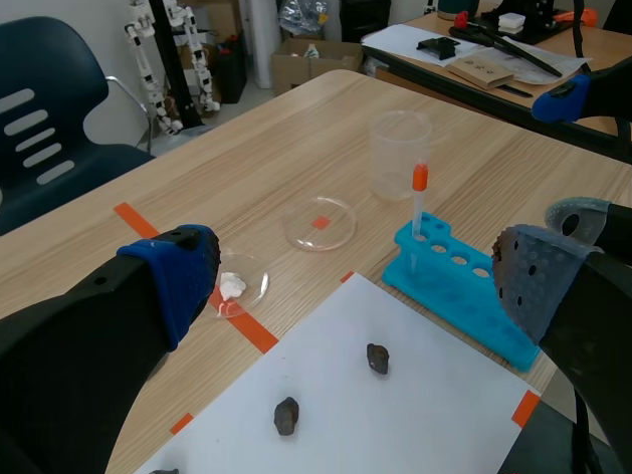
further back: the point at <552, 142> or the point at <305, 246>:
The point at <552, 142>
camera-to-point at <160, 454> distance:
31.8 centimetres
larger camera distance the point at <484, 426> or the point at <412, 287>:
The point at <412, 287>
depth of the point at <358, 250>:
46.7 centimetres
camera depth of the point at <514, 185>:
53.8 centimetres
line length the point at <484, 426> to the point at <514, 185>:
34.3 centimetres
